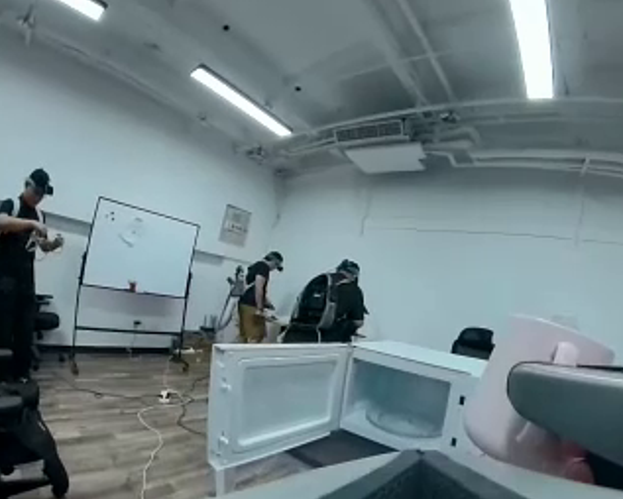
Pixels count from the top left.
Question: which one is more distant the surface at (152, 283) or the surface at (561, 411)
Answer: The surface at (152, 283)

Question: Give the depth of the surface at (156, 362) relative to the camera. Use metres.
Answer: Approx. 3.56m

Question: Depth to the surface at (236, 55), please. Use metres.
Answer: Approx. 3.12m

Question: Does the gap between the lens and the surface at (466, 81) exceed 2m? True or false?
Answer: True

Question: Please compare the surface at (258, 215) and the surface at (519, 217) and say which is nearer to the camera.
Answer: The surface at (519, 217)

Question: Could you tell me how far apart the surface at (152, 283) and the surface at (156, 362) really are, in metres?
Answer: Approx. 0.96m

